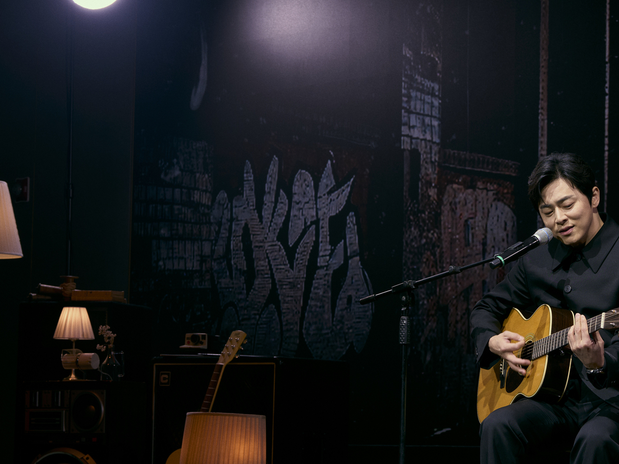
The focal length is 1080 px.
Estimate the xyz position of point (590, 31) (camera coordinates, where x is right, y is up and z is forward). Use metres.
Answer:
(1.16, 0.83, 4.41)

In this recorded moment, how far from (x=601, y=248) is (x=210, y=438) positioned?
5.08 feet

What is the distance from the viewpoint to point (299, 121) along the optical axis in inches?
202

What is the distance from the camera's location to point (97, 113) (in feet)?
17.7

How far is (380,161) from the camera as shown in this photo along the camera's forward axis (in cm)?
485

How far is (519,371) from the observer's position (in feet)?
9.54

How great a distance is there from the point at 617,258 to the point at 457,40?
6.61ft

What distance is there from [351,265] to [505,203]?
0.80 metres

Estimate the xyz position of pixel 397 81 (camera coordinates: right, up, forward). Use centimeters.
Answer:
(40, 68, 486)

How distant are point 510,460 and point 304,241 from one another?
8.01 feet

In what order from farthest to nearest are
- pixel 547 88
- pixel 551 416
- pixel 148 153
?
1. pixel 148 153
2. pixel 547 88
3. pixel 551 416

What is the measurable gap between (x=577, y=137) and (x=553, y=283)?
143cm

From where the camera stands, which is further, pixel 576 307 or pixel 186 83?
pixel 186 83

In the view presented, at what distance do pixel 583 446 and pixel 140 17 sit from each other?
349 cm

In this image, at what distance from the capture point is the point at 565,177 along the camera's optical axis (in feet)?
9.92

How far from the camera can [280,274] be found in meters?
5.09

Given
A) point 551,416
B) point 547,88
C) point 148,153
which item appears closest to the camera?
point 551,416

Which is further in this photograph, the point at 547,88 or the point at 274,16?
the point at 274,16

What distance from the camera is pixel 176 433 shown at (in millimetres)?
4231

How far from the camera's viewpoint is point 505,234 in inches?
177

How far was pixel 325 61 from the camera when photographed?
509cm

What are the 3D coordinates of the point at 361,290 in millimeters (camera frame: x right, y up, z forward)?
(236, -266, 4858)

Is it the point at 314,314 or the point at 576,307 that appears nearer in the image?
the point at 576,307
